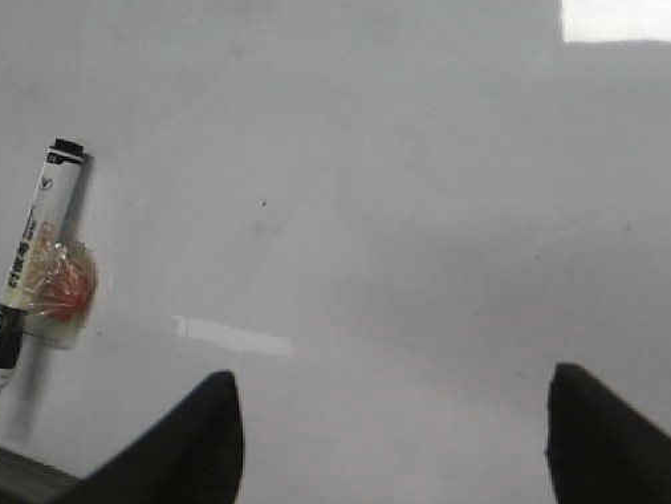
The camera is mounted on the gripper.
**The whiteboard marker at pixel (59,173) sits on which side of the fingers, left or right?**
left

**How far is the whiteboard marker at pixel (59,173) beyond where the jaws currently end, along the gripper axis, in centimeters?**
21.2 cm

